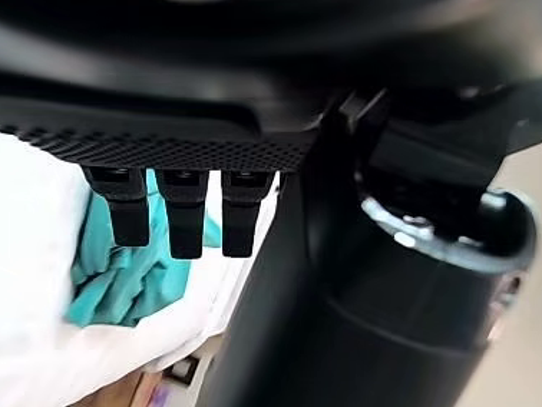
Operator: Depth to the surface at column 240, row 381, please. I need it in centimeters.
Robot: about 6.4 centimeters
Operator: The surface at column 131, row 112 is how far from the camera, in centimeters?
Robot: about 6.1 centimeters
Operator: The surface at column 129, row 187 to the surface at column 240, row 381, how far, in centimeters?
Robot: about 10.2 centimeters
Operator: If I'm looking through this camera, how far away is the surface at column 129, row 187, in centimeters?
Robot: about 15.0 centimeters
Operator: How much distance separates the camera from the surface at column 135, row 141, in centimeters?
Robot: about 7.4 centimeters
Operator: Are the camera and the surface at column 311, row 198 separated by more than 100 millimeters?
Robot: no
